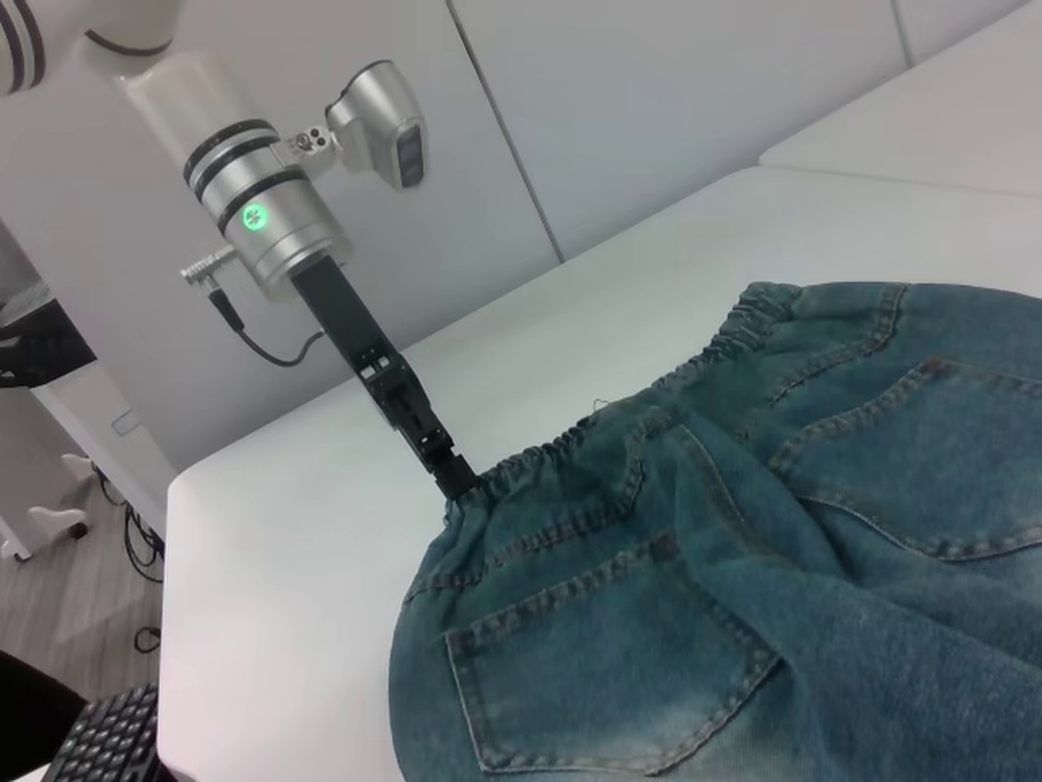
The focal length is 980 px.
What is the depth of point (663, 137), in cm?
92.0
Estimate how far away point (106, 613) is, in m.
2.09
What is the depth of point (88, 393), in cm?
161.8
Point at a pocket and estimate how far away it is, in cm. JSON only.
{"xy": [612, 672], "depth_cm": 38.9}
